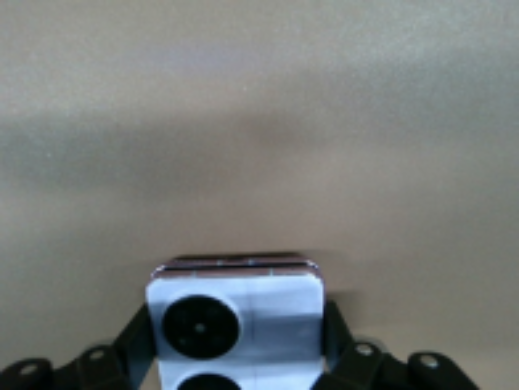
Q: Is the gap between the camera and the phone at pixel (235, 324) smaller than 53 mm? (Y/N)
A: N
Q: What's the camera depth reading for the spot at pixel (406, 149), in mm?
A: around 130 mm
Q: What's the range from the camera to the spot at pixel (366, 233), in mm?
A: around 141 mm
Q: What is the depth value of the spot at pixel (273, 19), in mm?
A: around 116 mm
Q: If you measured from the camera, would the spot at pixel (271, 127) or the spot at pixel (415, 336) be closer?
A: the spot at pixel (271, 127)
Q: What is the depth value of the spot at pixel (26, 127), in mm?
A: around 127 mm
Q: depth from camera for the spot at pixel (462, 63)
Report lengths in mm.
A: around 121 mm
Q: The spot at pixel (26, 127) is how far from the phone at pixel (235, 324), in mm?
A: around 117 mm
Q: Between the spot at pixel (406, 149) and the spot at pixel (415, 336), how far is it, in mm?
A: around 96 mm
